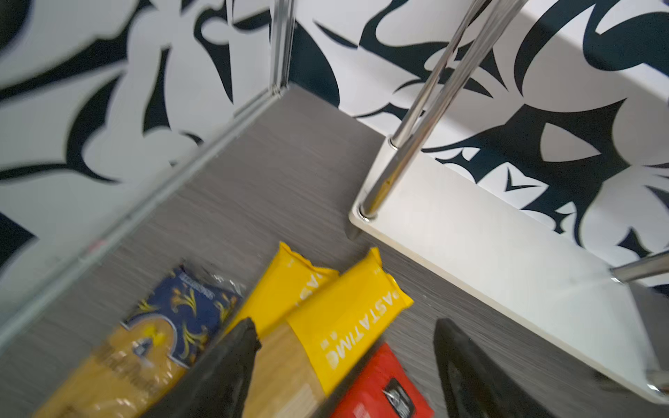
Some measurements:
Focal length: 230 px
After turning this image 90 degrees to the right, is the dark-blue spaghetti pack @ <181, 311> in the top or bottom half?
top

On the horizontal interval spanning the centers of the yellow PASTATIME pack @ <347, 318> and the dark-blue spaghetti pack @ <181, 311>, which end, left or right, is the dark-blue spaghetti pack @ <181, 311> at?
left

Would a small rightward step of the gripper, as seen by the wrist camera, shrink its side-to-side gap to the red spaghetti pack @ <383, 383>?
yes

